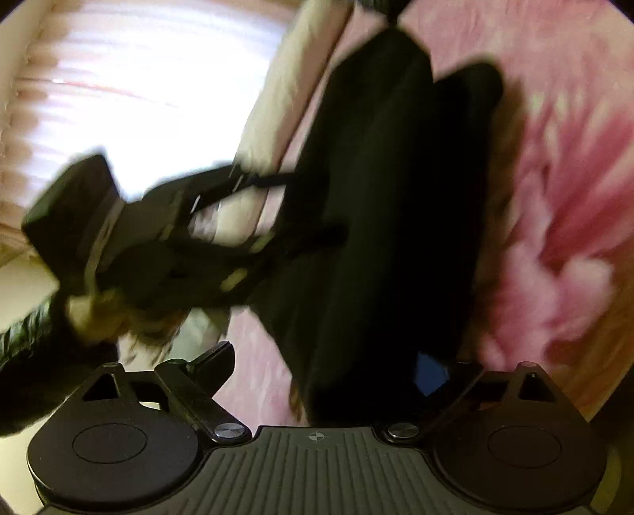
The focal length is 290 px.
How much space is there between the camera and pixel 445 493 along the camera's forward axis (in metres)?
0.036

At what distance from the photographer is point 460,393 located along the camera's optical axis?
6.8 cm

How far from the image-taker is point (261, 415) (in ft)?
1.448

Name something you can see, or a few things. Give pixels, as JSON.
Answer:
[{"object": "bright curtained window", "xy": [118, 79]}]

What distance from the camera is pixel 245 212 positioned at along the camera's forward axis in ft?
2.716

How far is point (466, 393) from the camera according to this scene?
69 mm

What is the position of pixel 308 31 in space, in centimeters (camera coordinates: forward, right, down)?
(59.4, -1.1, -66.1)

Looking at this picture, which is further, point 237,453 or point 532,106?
point 532,106

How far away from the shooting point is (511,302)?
121 mm

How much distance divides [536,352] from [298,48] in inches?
32.89

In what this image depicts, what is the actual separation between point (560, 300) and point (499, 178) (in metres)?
0.081

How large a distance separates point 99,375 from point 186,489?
5.3 cm

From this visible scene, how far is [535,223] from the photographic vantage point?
114 millimetres

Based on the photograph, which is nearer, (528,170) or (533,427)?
(533,427)

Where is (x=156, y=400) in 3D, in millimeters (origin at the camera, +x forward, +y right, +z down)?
(74, -48, 39)

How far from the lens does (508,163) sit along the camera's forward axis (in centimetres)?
13.3

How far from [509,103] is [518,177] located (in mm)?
58
